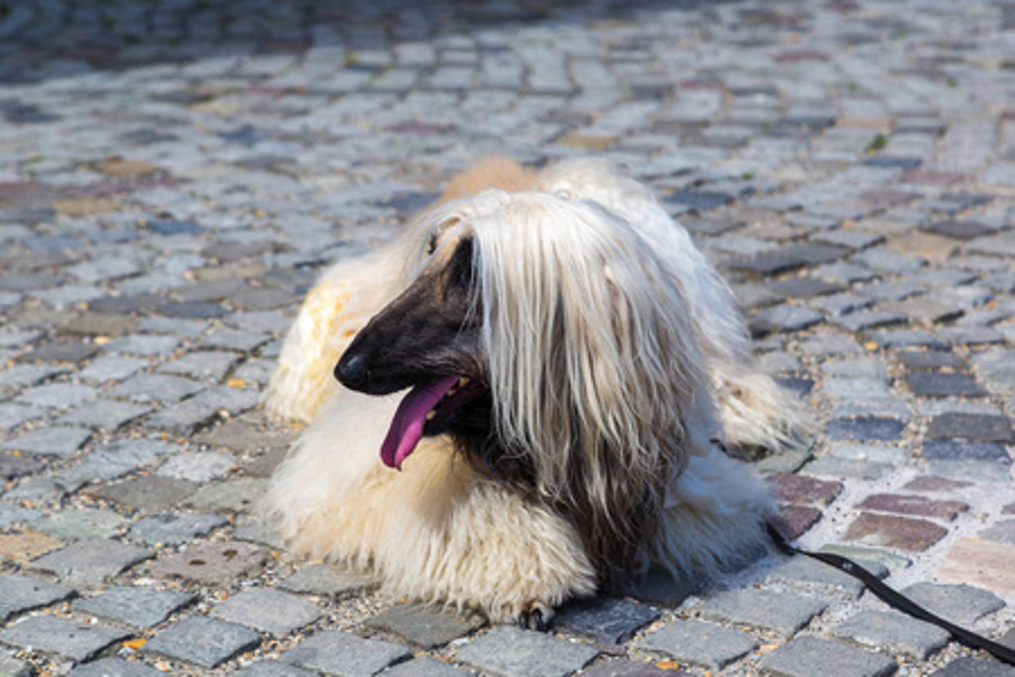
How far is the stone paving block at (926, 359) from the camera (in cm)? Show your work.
Edge pixels: (898, 359), (962, 359)
True size ≈ 23.9 cm
Size in the image = 962 − 898 = 64 px
Focal length ≈ 1410 px
Distance = focal length × true size ÷ size in the image = 1410 × 23.9 ÷ 64 = 526.5 cm
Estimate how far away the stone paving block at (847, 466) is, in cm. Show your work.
Edge pixels: (806, 465), (887, 472)
True size ≈ 25.4 cm
Size in the image = √((887 − 806)² + (472 − 465)²) = 81 px
Distance = focal length × true size ÷ size in the image = 1410 × 25.4 ÷ 81 = 442.1 cm
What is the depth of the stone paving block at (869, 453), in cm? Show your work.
Edge pixels: (829, 447), (909, 457)
True size ≈ 26.3 cm
Size in the image = √((909 − 829)² + (457 − 447)²) = 81 px
Distance = focal length × true size ÷ size in the image = 1410 × 26.3 ÷ 81 = 457.8 cm
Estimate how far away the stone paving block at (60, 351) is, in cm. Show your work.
Edge pixels: (22, 355), (94, 355)
True size ≈ 28.2 cm
Size in the image = 94 − 22 = 72 px
Distance = focal length × true size ÷ size in the image = 1410 × 28.2 ÷ 72 = 552.2 cm
